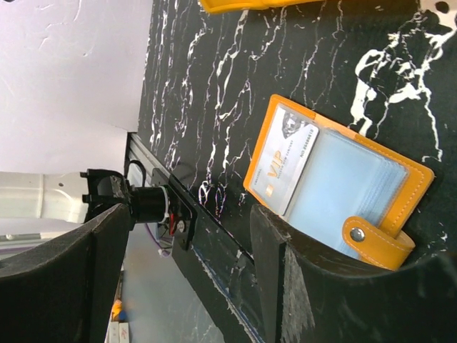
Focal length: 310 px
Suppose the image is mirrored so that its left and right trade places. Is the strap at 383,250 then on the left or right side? Left.
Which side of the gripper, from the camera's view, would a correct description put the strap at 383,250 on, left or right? Right.
